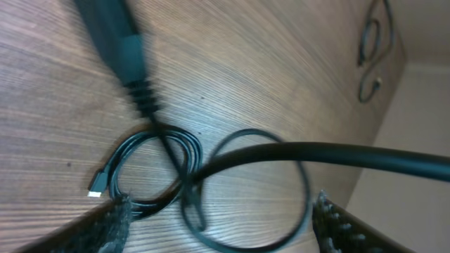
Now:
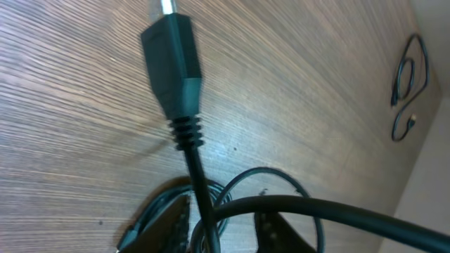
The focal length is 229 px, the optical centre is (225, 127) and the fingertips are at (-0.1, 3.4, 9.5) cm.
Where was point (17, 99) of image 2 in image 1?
out of view
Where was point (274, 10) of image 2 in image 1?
out of view
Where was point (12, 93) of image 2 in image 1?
out of view
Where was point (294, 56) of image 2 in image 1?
[259, 6]
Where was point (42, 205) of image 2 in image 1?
[4, 144]
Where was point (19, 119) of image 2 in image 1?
out of view
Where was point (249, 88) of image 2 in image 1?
[213, 36]
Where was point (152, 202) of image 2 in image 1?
[120, 146]
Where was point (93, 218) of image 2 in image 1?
[61, 159]
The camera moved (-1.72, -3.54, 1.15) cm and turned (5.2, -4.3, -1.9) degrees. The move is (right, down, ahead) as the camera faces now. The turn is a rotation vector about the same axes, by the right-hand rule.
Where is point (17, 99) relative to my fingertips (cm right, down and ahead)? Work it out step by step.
Same point in image 1: out of view, so can't triangulate
Depth by eye ≈ 14.6 cm
Right of the camera = (x − centre x) × depth / focal length = (17 − 225) × 14.6 / 229 = -13.3 cm
Down from the camera = (y − centre y) × depth / focal length = (99 − 127) × 14.6 / 229 = -1.8 cm
Offset = (right, down, depth) − fingertips = (-13.3, -1.8, 14.6) − (-0.1, 3.4, 9.5) = (-13.2, -5.2, 5.1) cm
Is that point where the fingertips would close? no
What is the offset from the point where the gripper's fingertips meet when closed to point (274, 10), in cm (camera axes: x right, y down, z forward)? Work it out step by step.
Same point in image 1: out of view, so can't triangulate
Depth by eye ≈ 24.8 cm
Right of the camera = (x − centre x) × depth / focal length = (274 − 225) × 24.8 / 229 = 5.3 cm
Down from the camera = (y − centre y) × depth / focal length = (10 − 127) × 24.8 / 229 = -12.7 cm
Offset = (right, down, depth) − fingertips = (5.3, -12.7, 24.8) − (-0.1, 3.4, 9.5) = (5.4, -16.1, 15.3) cm
Is that point where the fingertips would close? no
